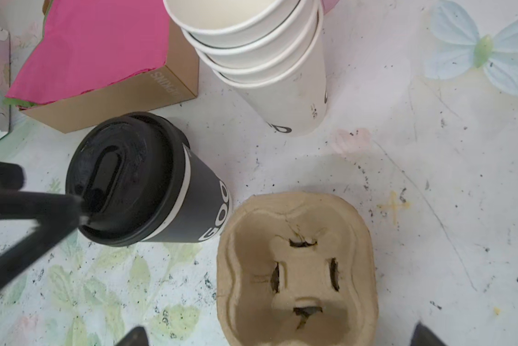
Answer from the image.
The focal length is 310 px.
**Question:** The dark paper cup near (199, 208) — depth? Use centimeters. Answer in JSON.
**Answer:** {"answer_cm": 23.8}

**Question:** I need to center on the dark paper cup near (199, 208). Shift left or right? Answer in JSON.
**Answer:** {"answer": "left"}

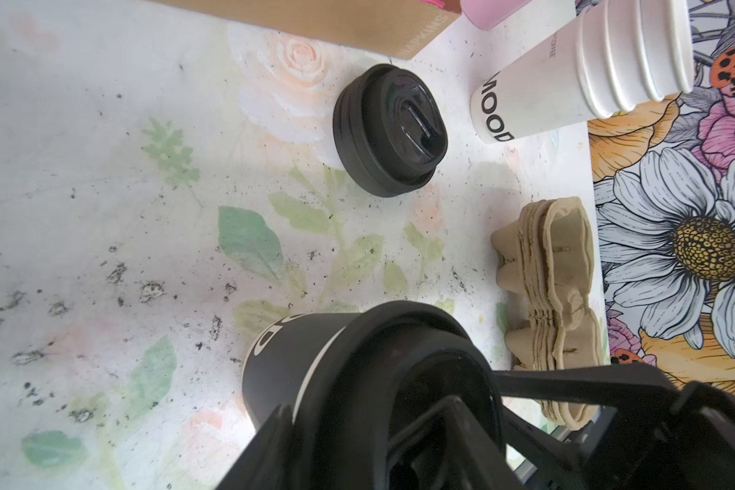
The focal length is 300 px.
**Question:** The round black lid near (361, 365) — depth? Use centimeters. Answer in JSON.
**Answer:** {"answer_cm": 9.2}

